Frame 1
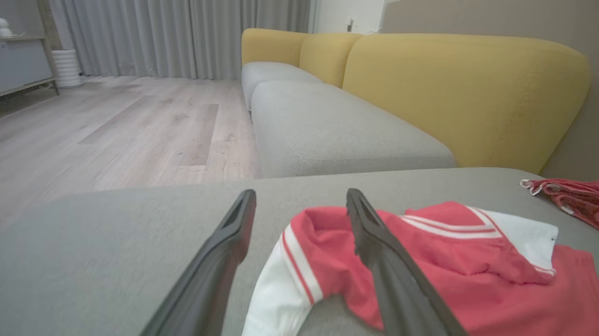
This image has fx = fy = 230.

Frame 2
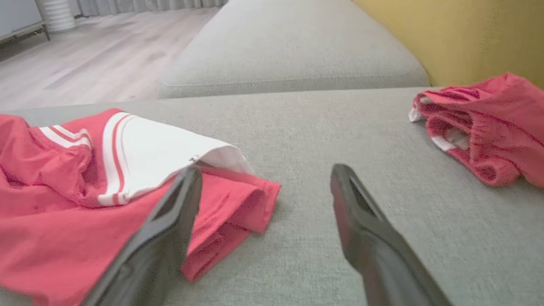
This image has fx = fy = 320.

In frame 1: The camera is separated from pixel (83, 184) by 0.94 meters.
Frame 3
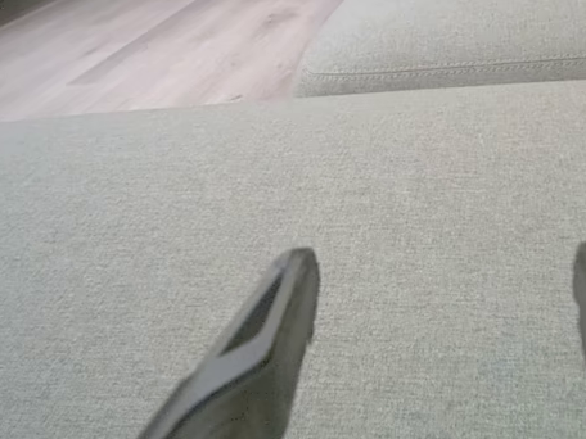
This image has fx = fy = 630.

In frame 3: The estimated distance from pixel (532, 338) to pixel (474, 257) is 0.05 meters.
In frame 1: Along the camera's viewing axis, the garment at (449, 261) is 0.22 meters out.
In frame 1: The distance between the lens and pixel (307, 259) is 0.20 meters.
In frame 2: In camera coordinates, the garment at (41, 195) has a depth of 0.23 meters.
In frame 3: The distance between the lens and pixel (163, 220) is 0.36 meters.
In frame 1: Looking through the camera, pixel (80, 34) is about 2.62 meters away.
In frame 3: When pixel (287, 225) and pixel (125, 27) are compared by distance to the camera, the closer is pixel (287, 225).
